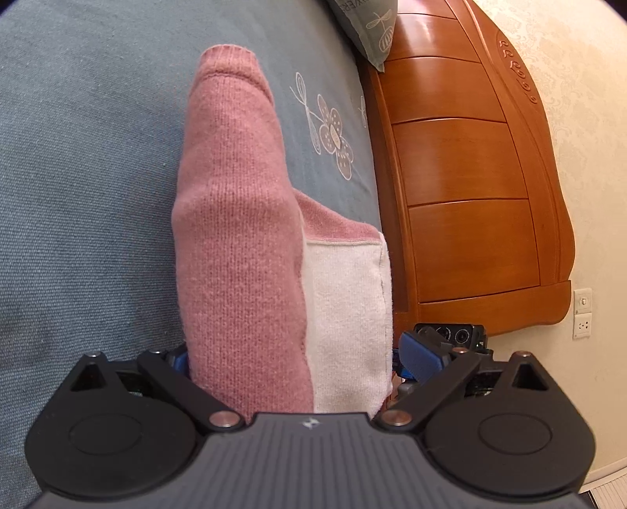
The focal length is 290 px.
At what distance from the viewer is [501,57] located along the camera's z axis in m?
0.699

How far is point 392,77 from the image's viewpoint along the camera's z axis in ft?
2.480

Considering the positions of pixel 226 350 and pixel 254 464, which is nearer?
pixel 254 464

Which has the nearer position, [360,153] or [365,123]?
[360,153]

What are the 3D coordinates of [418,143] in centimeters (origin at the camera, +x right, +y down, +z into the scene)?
(30.1, -34.1, 72.9)

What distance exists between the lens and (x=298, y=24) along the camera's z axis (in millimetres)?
368

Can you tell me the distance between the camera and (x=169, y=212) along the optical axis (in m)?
0.148

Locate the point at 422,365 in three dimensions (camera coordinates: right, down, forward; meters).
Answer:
(0.048, 0.043, 0.115)

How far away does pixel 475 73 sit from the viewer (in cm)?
70.4

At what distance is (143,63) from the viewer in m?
0.122

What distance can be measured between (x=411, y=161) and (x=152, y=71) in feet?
2.396

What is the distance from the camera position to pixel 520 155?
0.675 meters

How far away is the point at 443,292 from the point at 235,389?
2.308 feet

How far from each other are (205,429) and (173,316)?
0.317 ft

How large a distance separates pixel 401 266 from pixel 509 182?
16.31 inches

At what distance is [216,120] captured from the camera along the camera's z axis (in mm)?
104

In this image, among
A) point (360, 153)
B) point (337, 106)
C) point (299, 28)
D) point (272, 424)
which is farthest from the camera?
point (360, 153)

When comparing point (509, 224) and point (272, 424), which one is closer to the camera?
point (272, 424)

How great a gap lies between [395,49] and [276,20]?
683 mm

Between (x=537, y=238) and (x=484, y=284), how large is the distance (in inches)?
9.30

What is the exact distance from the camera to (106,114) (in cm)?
10.5

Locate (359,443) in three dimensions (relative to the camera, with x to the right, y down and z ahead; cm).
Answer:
(1.1, 3.9, 5.5)

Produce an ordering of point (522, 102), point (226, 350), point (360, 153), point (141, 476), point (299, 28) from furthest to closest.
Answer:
point (522, 102) > point (360, 153) > point (299, 28) > point (226, 350) > point (141, 476)
